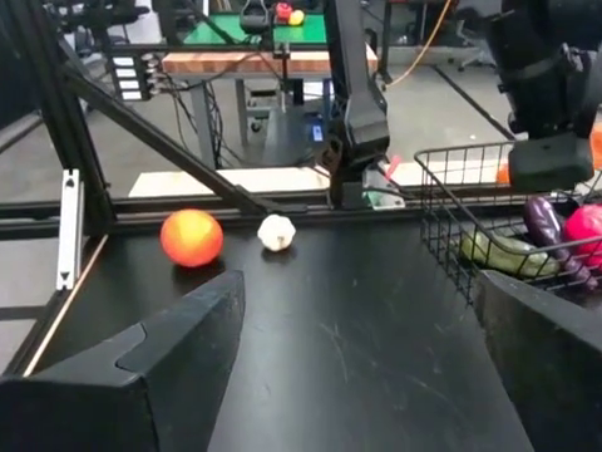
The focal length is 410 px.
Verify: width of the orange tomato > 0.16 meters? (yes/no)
no
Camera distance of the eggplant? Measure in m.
about 0.549 meters
